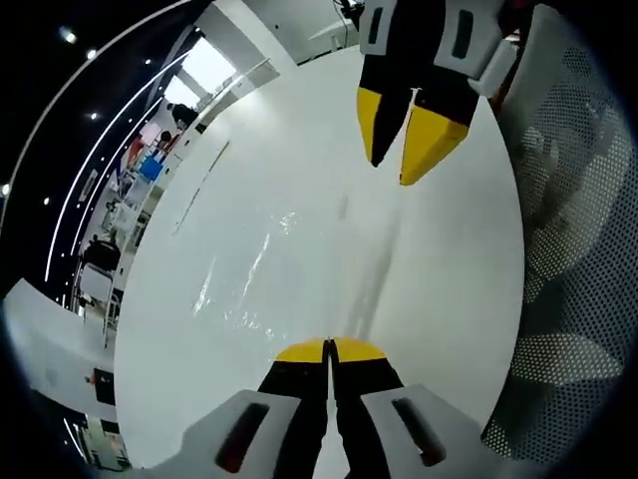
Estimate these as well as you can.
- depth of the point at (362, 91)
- 10.6 cm from the camera.
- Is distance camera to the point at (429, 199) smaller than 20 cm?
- yep
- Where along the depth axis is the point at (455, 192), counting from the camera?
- The depth is 15.0 cm.
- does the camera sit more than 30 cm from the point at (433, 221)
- nope
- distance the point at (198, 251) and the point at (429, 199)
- I get 34.5 cm.
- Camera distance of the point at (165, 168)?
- Estimated at 166.4 cm.
